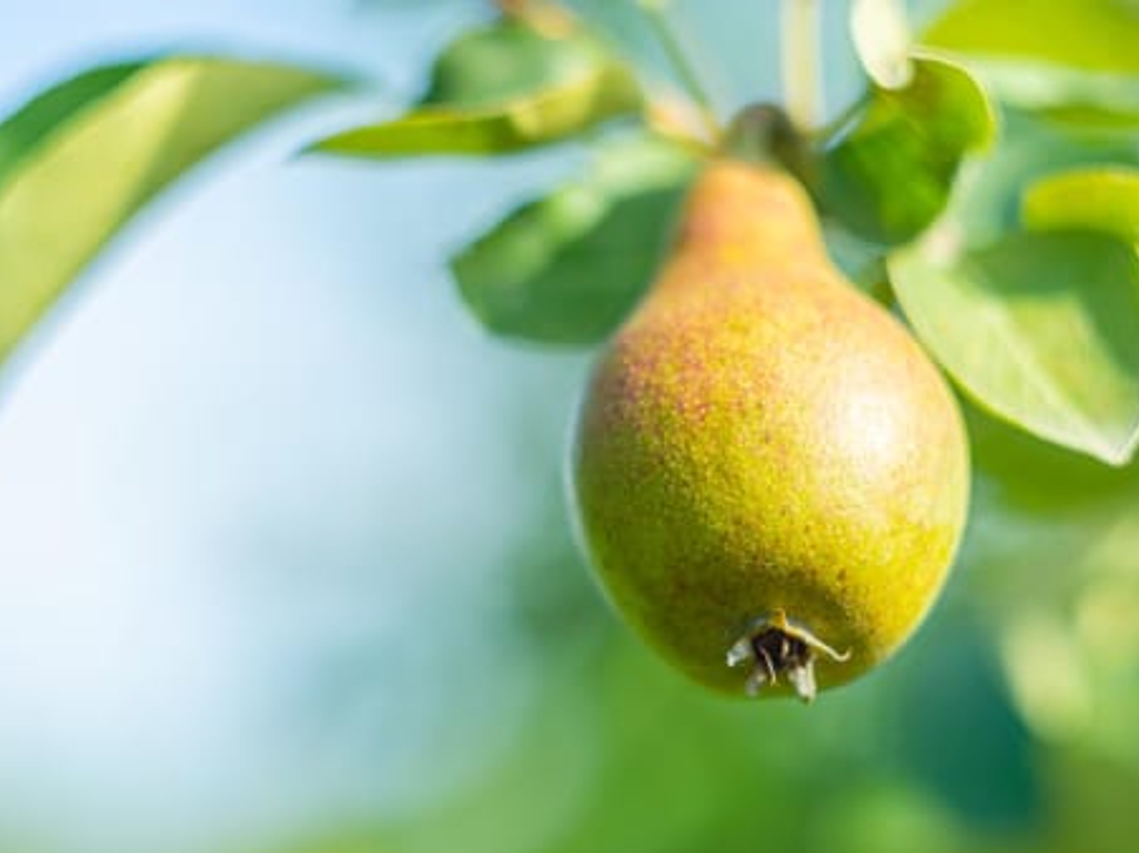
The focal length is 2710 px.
the pear @ (769,455) width, estimated ... 55 millimeters
measured depth of the blurred leaf @ (503,97) ... 470 millimeters
the pear @ (769,455) to the blurred leaf @ (503,97) dist ... 122 millimeters
